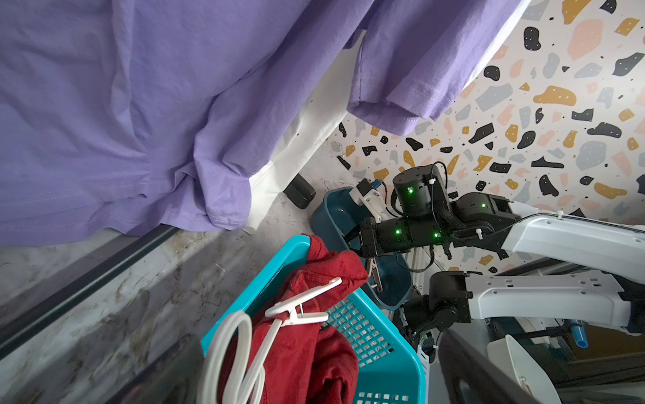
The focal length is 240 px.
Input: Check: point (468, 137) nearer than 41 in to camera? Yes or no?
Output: yes
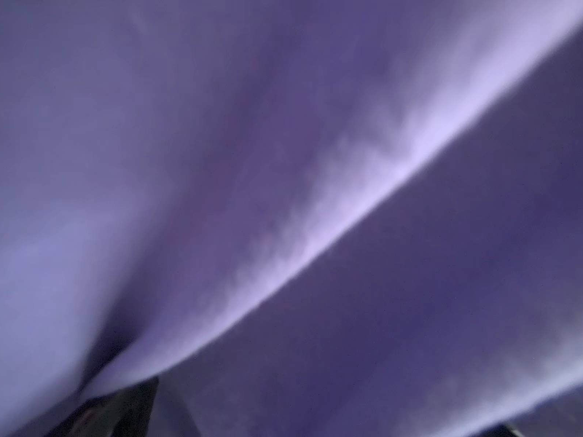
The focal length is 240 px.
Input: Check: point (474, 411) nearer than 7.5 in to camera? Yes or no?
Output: yes
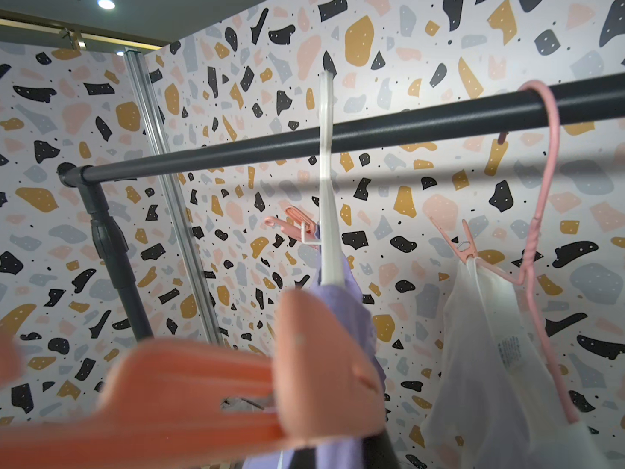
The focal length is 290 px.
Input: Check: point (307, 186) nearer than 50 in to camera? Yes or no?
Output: yes
